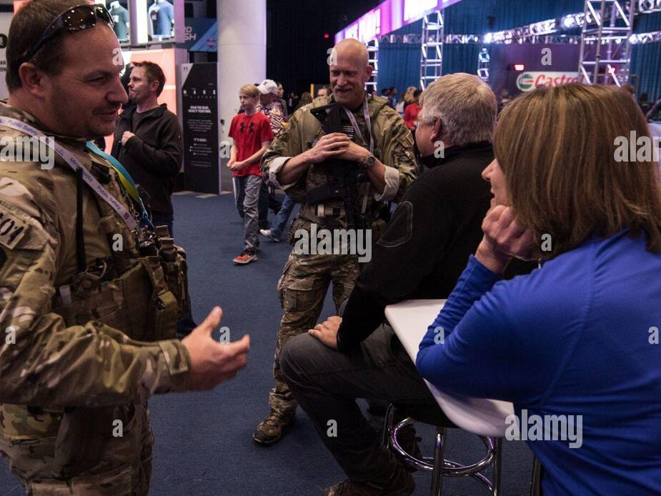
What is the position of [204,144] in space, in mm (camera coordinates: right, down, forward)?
(-1913, -1566, 9924)

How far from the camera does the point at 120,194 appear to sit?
4.66 ft

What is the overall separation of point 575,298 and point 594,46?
7.62 metres

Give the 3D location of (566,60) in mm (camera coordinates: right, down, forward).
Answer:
(3658, -2902, 10141)

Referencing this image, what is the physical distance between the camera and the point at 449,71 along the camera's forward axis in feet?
77.5

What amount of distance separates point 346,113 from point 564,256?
183 centimetres

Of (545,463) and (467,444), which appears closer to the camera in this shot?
(545,463)

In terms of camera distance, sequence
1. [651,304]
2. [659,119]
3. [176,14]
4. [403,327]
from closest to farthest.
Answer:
1. [651,304]
2. [403,327]
3. [176,14]
4. [659,119]

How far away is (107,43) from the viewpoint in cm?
126

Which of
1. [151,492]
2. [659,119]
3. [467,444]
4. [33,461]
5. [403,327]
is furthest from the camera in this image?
[659,119]

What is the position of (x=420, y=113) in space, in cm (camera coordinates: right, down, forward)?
(31, -46, 227)

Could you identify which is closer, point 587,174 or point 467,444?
point 587,174

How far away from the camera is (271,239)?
7088 mm

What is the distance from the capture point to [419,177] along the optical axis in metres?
1.96

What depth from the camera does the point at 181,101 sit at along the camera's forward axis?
9.57m

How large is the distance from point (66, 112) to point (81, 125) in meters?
0.04

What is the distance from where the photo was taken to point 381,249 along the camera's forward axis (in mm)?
1935

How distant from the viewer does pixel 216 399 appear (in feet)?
10.9

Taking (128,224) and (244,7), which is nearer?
(128,224)

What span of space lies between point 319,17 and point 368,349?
2189cm

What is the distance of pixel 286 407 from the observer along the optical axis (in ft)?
9.49

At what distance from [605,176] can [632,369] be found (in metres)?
0.34

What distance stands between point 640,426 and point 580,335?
170 millimetres
